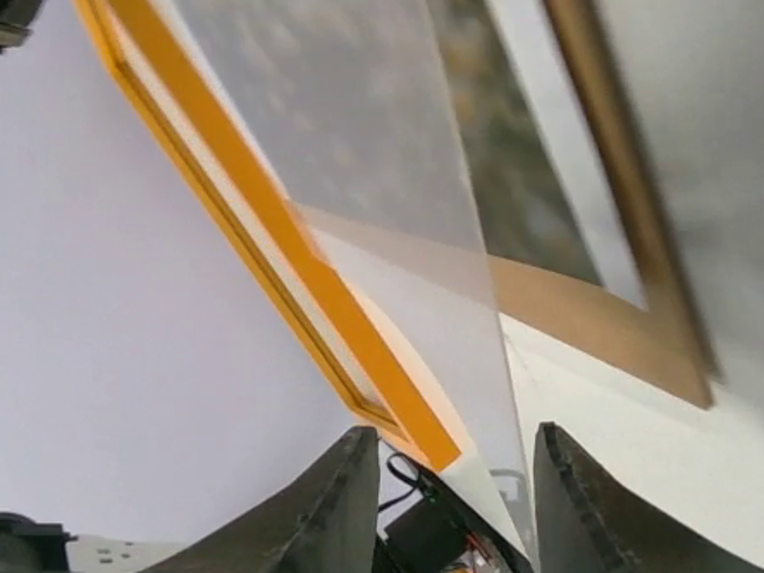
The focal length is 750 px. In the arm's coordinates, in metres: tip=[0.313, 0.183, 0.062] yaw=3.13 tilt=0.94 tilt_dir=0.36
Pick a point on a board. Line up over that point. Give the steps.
Board: pixel (628, 238)
Where the gripper would land: (615, 315)
Error right in the picture ≈ -0.004 m
Error up in the picture ≈ 0.027 m
Picture right, in the arm's axes = (cos(yaw), sin(yaw)) = (cos(3.13), sin(3.13)) = (-1.000, 0.012)
Picture up, in the arm's axes = (-sin(yaw), cos(yaw)) = (-0.012, -1.000)
Move = error right · picture right + error up · picture up = -0.004 · (-1.000, 0.012) + 0.027 · (-0.012, -1.000) = (0.004, -0.027) m
Target = tip + move = (0.313, 0.183) + (0.004, -0.027) = (0.317, 0.156) m
Distance to move = √(0.004² + (-0.027)²) = 0.027 m
Already lined up (within 0.02 m)? 0.027 ≥ 0.02, so no
